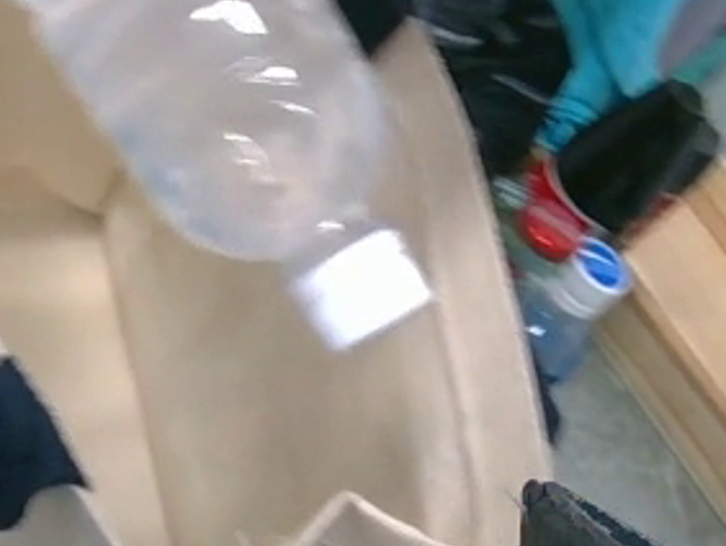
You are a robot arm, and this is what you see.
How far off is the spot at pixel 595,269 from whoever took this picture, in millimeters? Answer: 444 millimeters
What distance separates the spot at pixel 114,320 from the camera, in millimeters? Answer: 555 millimeters
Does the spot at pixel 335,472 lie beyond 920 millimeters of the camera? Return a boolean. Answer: false
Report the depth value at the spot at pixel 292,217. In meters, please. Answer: 0.236 meters
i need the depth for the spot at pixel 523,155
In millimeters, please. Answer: 692 millimeters
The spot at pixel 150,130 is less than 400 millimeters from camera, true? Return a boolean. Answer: true
